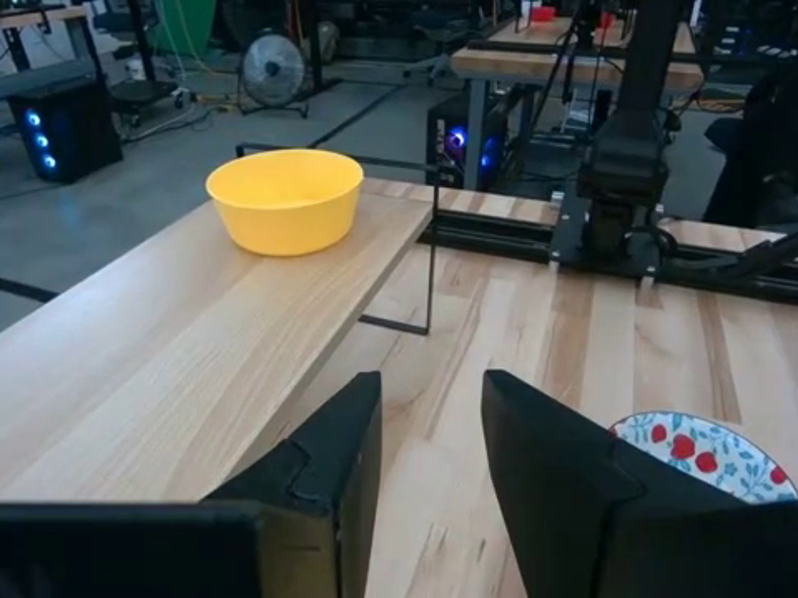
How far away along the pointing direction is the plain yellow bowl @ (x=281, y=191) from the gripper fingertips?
About 34.5 centimetres.
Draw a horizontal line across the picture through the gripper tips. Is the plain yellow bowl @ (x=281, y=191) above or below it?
Above.
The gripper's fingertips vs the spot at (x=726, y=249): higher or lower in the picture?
Lower.
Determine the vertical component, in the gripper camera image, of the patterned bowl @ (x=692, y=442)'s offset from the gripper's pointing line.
17.1 centimetres down.
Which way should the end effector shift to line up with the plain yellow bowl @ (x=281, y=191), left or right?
Left.
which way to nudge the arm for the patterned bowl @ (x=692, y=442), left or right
Right.
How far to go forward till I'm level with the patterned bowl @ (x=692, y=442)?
About 23.4 centimetres.
